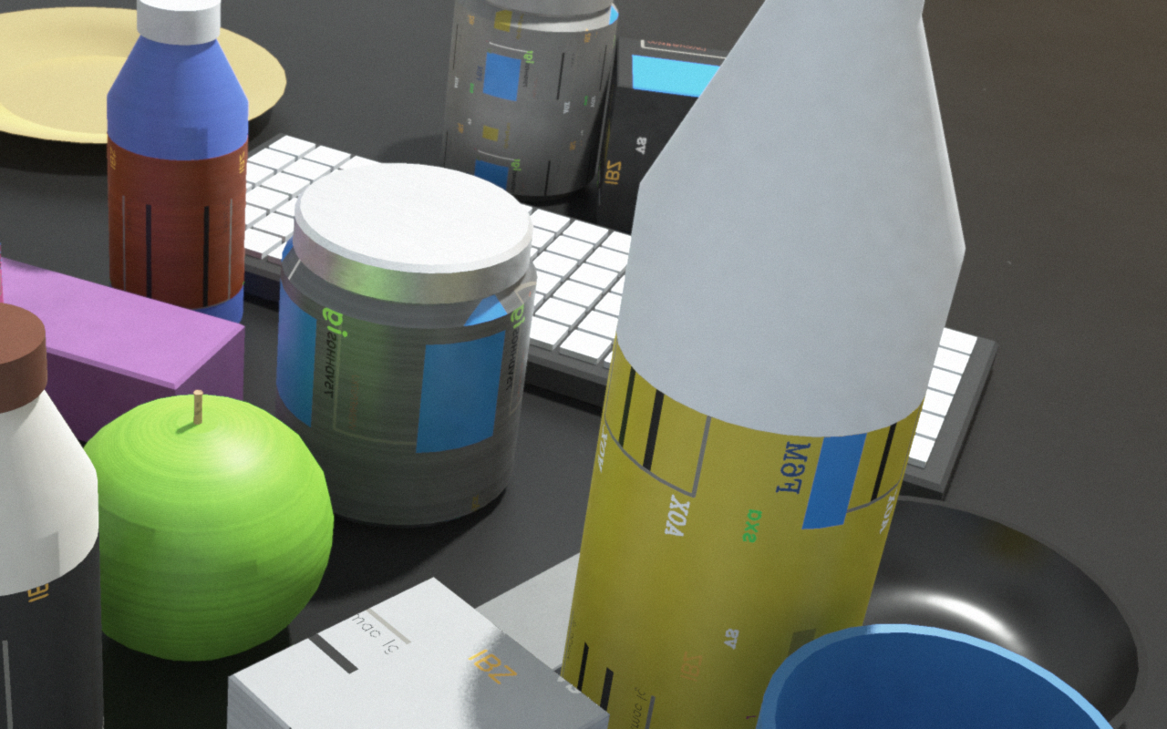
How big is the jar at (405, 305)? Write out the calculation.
Actual span ~ 12.5 cm
Edges: (383, 527), (419, 165)
Apparent span = sqrt((419 - 383)**2 + (527 - 165)**2) = 364 px
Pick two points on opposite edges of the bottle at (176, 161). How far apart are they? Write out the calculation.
Actual span ~ 5.1 cm
Edges: (108, 161), (246, 161)
Apparent span = 246 - 108 = 138 px
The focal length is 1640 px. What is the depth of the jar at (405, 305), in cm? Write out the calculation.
Distance from the camera = focal length * actual span / apparent span = 1640 * 12.5 / 364 = 56.3 cm
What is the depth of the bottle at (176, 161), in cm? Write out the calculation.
Distance from the camera = focal length * actual span / apparent span = 1640 * 5.1 / 138 = 60.6 cm
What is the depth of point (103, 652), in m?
0.494
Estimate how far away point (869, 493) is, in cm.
38.2
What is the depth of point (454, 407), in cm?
53.9
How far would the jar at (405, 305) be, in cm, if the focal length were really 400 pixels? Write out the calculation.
Distance from the camera = focal length * actual span / apparent span = 400 * 12.5 / 364 = 13.7 cm
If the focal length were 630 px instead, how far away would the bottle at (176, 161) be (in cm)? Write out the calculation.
Distance from the camera = focal length * actual span / apparent span = 630 * 5.1 / 138 = 23.3 cm
